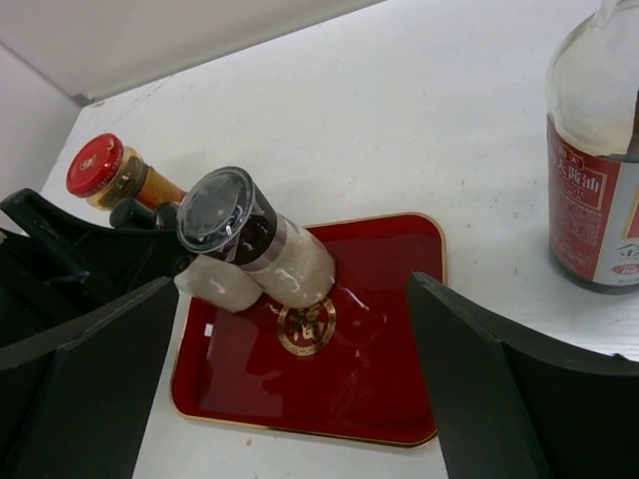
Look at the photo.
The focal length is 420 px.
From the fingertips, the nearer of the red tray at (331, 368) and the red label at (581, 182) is the red label.
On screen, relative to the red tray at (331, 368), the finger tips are higher.
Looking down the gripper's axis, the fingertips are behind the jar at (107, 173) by 18.8 centimeters.
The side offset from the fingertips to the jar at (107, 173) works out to 16.5 centimeters to the left.
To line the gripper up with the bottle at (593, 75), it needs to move 10.2 centimeters to the right.
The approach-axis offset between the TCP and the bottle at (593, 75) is 4.6 centimeters.
